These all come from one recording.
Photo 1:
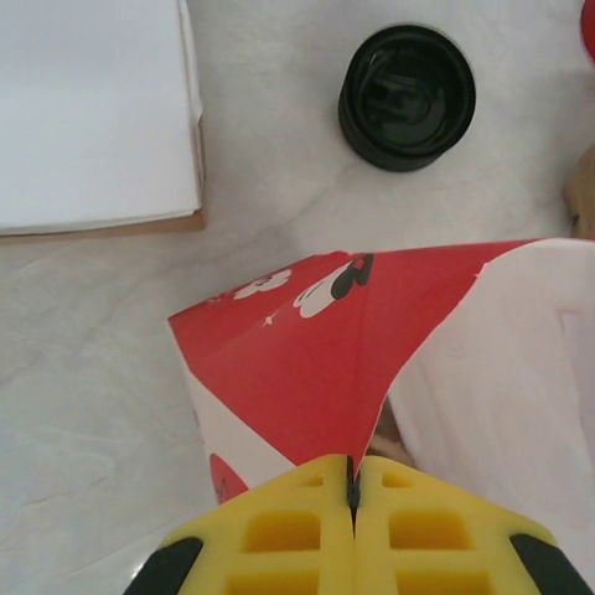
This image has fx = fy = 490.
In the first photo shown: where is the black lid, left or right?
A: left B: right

B

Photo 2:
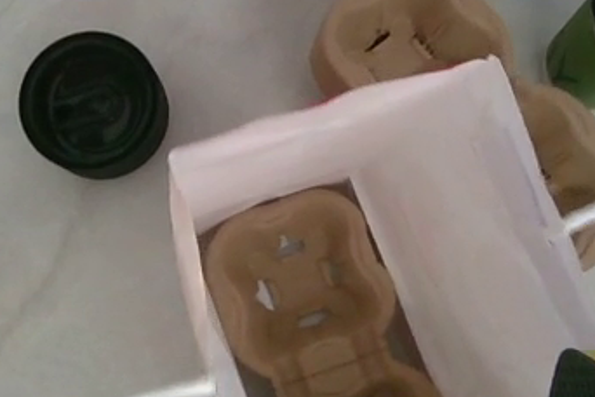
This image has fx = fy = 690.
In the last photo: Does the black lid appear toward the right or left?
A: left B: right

A

